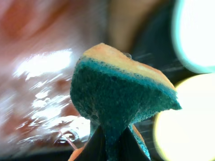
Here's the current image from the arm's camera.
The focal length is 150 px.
Tell me how far into the scene the teal sponge at (120, 98) sits, measured from the camera. I need it in inches. A rough figure will do. Number only.
3

Depth estimate for the surface at (108, 26), please. I need it in inches. A rough figure will do. Number only.
8

Find which of the surface at (207, 32) and the surface at (86, 113) lies farther from the camera.
surface at (207, 32)

Distance from camera to the surface at (136, 151): does it exceed 5.6 inches?
No.

dist the surface at (207, 32) to the surface at (86, 113)? I need it in inches. A rough figure will do. Number only.
10

Need depth of the surface at (52, 41) from the camera. I need it in inches. A rough figure will do. Number only.
8

